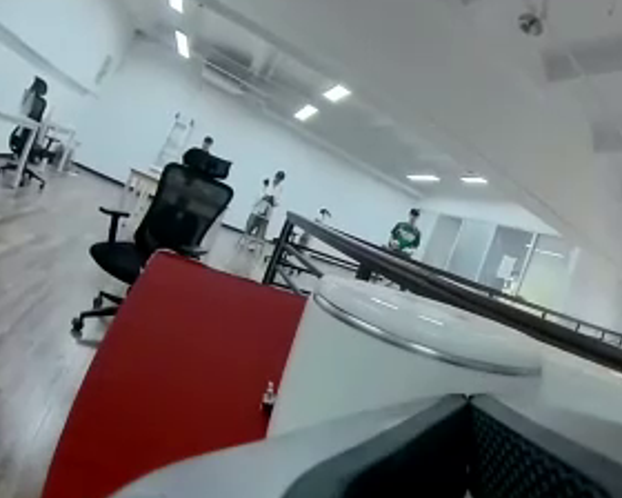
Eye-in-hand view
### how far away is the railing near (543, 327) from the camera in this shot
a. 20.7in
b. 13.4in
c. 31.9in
a. 20.7in

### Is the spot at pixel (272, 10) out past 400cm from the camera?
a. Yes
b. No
b. No

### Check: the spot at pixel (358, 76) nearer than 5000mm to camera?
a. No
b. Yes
b. Yes

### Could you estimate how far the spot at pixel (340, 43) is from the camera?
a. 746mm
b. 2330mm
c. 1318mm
b. 2330mm

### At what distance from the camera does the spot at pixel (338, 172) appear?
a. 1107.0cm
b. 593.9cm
b. 593.9cm

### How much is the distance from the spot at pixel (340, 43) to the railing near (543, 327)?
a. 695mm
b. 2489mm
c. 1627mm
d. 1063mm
b. 2489mm

